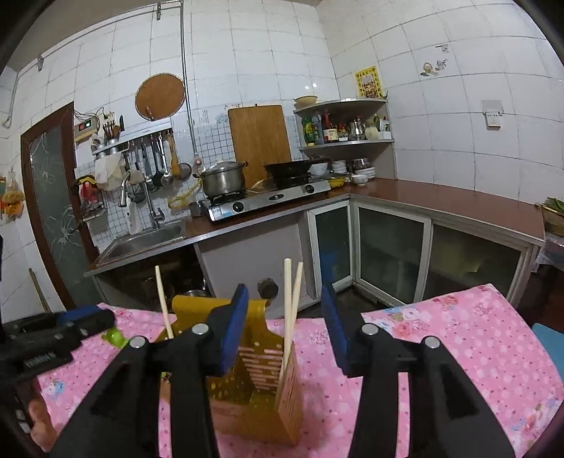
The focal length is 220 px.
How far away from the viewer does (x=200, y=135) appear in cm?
133.2

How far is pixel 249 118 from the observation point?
1434 mm

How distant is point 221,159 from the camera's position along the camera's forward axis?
1.44m

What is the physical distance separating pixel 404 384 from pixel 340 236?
1.15 metres

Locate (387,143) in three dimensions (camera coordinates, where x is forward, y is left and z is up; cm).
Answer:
(147.0, -82.6, 69.3)

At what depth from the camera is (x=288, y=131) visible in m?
1.61

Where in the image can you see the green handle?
[115,336]

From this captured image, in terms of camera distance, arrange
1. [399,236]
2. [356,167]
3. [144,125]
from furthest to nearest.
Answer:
[356,167]
[144,125]
[399,236]

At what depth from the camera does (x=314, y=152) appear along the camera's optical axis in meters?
1.70

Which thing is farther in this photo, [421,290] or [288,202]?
[288,202]

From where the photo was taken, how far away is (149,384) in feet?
0.17

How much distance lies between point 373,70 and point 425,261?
149.0 cm

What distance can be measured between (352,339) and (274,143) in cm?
165.0

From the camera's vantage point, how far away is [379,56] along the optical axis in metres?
1.15

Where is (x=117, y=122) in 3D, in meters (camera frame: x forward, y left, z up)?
(1.030, 1.138, 0.753)

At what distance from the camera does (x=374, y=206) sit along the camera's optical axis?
1100 mm

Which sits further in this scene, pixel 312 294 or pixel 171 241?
pixel 312 294

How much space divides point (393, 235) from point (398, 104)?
101.5cm
